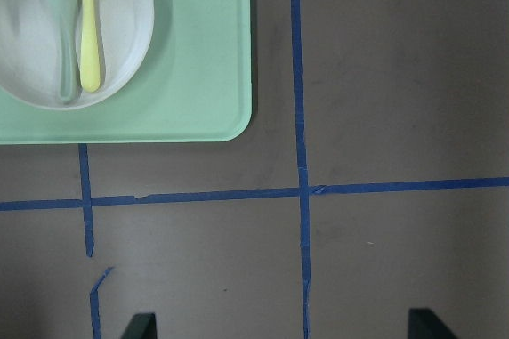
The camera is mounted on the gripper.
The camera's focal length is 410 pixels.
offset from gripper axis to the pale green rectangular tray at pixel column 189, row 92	81 millimetres to the left, then 114 millimetres up
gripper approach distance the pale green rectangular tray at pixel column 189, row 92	305 millimetres
